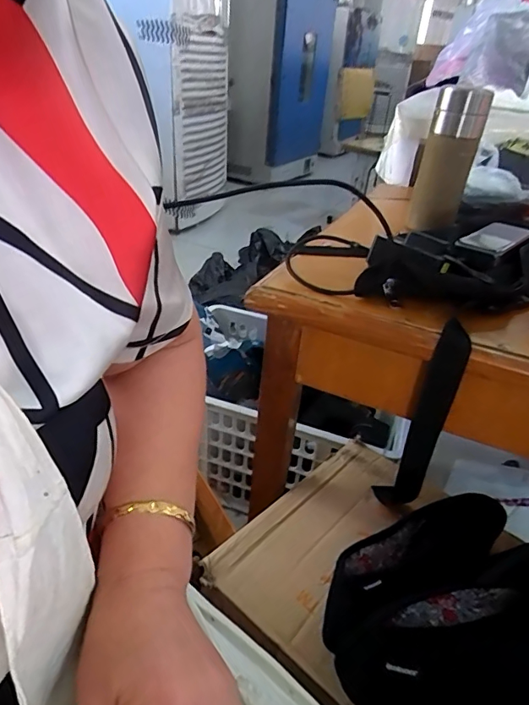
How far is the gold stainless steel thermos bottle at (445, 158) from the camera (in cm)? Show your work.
Endpoints: (468, 87), (427, 231)
Physical size ≈ 20.9 cm
Size in pixels = sqrt((468 - 427)^2 + (231 - 87)^2) = 150 px
Focal length ≈ 470 px
Distance = focal length * physical size / size in pixels = 470 * 20.9 / 150 = 65.5 cm
